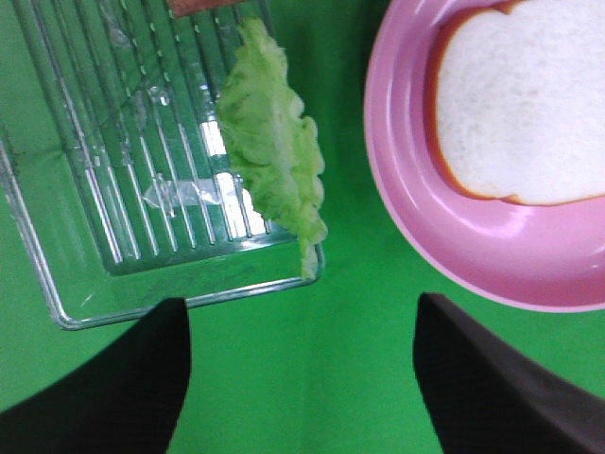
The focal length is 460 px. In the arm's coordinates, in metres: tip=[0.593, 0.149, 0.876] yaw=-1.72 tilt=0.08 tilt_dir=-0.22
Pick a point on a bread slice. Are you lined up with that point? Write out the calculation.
Bread slice: pixel (515, 90)
Spot straight below the gripper: (295, 194)
Error right in the image ≈ 0.104 m
Error up in the image ≈ 0.057 m
Image right, in the arm's axes = (cos(yaw), sin(yaw)) = (cos(-1.72), sin(-1.72)) = (-0.149, -0.989)
Image up, in the arm's axes = (-sin(yaw), cos(yaw)) = (0.989, -0.149)
Move = error right * image right + error up * image up = 0.104 * (-0.149, -0.989) + 0.057 * (0.989, -0.149) = (0.041, -0.111) m
Target = tip + move = (0.593, 0.149) + (0.041, -0.111) = (0.634, 0.038) m
Length of the move = sqrt(0.041^2 + (-0.111)^2) = 0.118 m
Lined up (within 0.02 m)? 0.118 >= 0.02, so no
